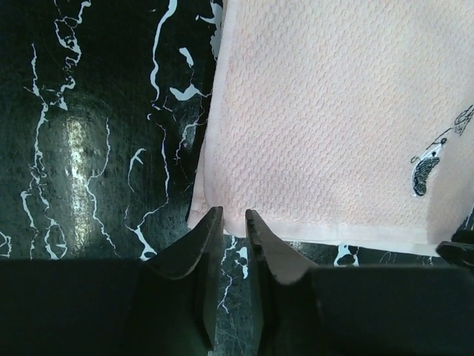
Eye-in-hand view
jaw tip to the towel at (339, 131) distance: 10.4 cm
